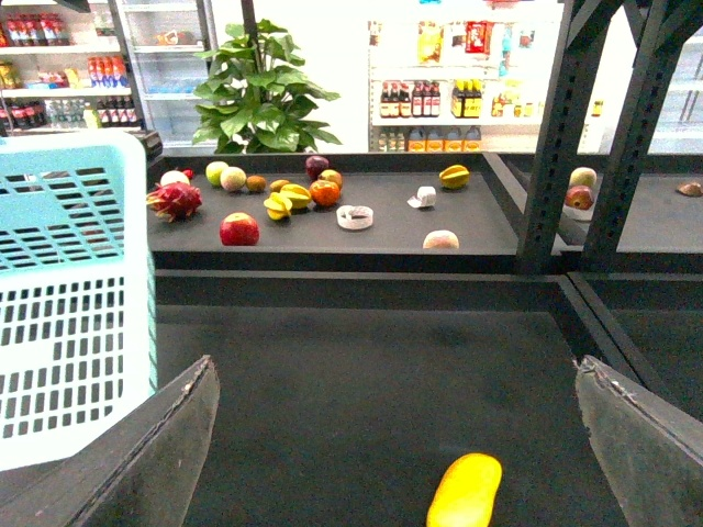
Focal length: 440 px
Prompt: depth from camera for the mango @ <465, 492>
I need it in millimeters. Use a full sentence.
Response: The mango @ <465, 492> lies at roughly 477 mm from the camera.

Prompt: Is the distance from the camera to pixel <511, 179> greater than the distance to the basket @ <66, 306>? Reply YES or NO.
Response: YES

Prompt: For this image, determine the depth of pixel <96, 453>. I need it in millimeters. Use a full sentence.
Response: Looking through the camera, pixel <96, 453> is about 69 mm away.

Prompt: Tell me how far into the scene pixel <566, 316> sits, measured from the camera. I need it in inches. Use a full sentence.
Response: From where the picture was taken, pixel <566, 316> is about 29.7 in away.

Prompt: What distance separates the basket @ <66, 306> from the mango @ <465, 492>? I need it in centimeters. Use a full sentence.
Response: Taking depth into account, the basket @ <66, 306> and the mango @ <465, 492> are 48.0 cm apart.

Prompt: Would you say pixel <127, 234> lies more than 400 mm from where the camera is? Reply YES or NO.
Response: NO

